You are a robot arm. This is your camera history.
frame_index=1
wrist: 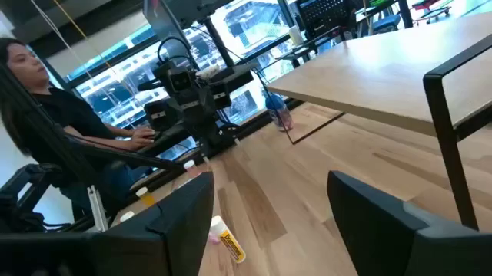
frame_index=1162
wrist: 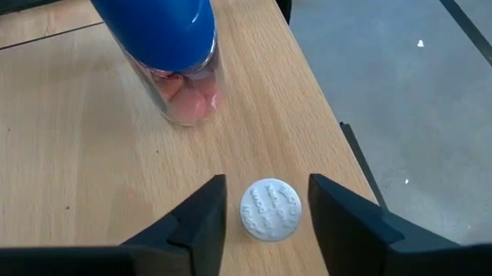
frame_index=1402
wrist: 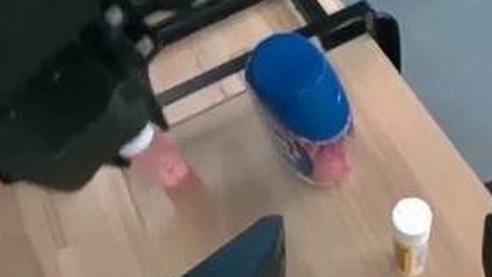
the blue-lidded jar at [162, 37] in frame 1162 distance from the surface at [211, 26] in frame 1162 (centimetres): 1.8
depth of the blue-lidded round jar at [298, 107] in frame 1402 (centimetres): 28.1
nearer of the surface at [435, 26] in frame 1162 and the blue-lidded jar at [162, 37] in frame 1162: blue-lidded jar at [162, 37] in frame 1162
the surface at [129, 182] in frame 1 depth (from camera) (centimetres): 80.6
